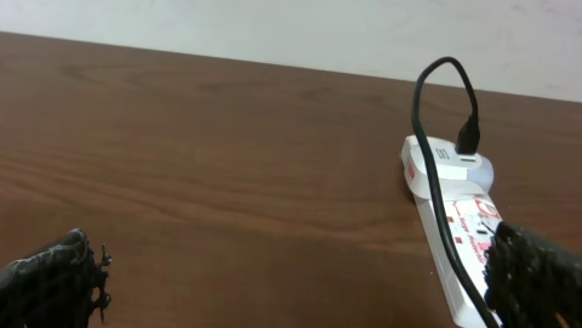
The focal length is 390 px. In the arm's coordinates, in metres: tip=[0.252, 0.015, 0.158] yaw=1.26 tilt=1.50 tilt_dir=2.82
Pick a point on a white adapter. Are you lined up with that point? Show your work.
White adapter: at (464, 171)
Spot straight below the gripper: below the picture
Gap right in the picture ≈ 0.163 m
Gap up in the picture ≈ 0.206 m
Picture right, in the arm's axes = (cos(yaw), sin(yaw)) = (cos(1.26), sin(1.26)) = (0.306, 0.952)
Picture up, in the arm's axes = (-sin(yaw), cos(yaw)) = (-0.952, 0.306)
Move = gap right × picture right + gap up × picture up = 0.163 × (0.306, 0.952) + 0.206 × (-0.952, 0.306) = (-0.146, 0.218) m
Target = tip + move = (0.252, 0.015) + (-0.146, 0.218) = (0.106, 0.233) m
Length of the move = √((-0.146)² + 0.218²) = 0.262 m
Lined up (within 0.02 m)? 0.262 ≥ 0.02, so no
